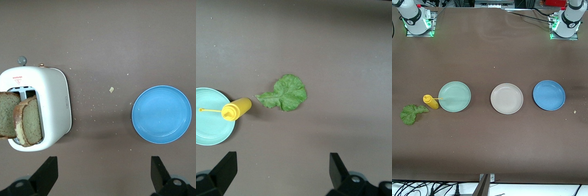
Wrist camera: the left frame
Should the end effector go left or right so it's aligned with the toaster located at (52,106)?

Left.

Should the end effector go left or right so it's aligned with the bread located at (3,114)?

Left.

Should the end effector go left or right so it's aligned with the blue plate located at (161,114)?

Right.

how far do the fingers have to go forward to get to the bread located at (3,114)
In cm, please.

About 18.4 cm.

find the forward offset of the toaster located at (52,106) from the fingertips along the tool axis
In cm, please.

About 25.3 cm.

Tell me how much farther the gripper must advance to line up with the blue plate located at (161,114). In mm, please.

About 382 mm.

